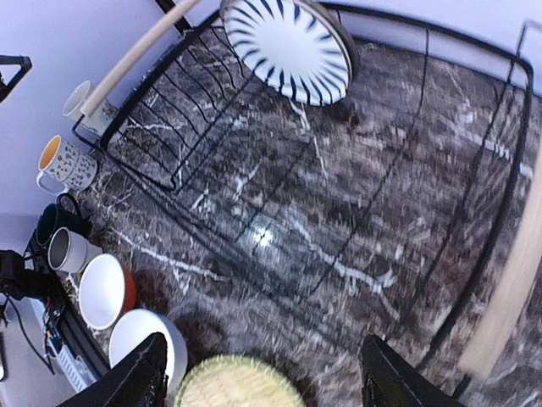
Q1. Suppose the wooden handle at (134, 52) was the goal and the gripper had been traveling to the right as the camera sees it. Has it stopped short or overshot?
A1. overshot

Q2. If the robot grabbed at the view's centre and missed the bowl at (107, 286), on which side of the bowl at (107, 286) did that attempt land, right or left?
A2. right

Q3. From which side should air be blown at the bowl at (107, 286) to move it away from the photo's middle, left or right?
A3. right

